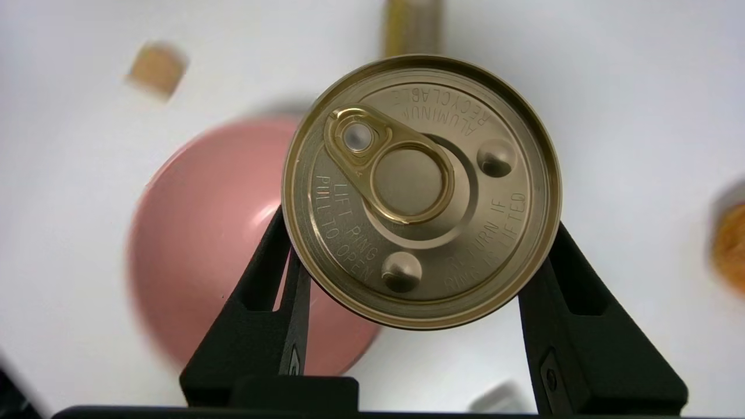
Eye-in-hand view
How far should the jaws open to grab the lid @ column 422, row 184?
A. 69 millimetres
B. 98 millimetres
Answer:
A.
